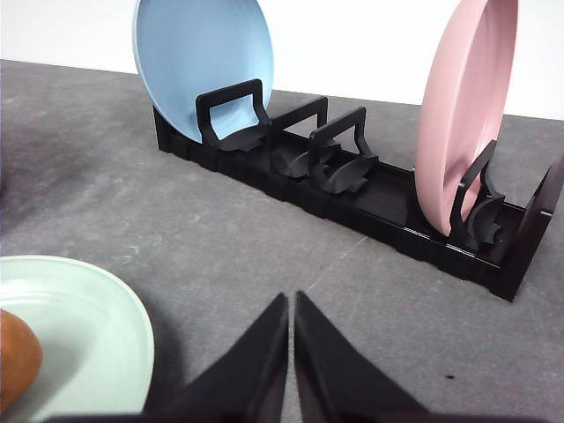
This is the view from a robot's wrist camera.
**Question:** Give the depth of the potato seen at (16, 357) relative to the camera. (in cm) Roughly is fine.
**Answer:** 19 cm.

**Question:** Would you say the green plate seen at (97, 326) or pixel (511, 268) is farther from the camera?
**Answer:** Pixel (511, 268).

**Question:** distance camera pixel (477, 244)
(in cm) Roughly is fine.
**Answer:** 32 cm.

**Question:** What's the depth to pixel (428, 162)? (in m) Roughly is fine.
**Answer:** 0.26 m.

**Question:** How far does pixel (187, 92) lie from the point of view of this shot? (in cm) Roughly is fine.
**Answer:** 46 cm.

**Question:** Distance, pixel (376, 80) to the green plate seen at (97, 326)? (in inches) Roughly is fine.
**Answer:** 23 in.

